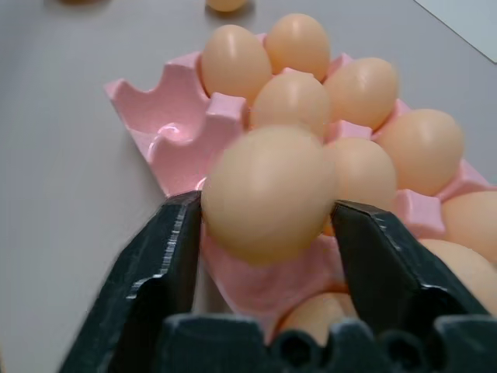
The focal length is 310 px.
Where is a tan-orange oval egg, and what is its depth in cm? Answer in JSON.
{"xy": [268, 193], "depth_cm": 8.4}
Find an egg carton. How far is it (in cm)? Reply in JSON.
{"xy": [180, 128], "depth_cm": 17.4}
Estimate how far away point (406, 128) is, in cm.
14.8
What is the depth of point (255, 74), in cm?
16.2
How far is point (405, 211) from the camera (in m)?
0.134
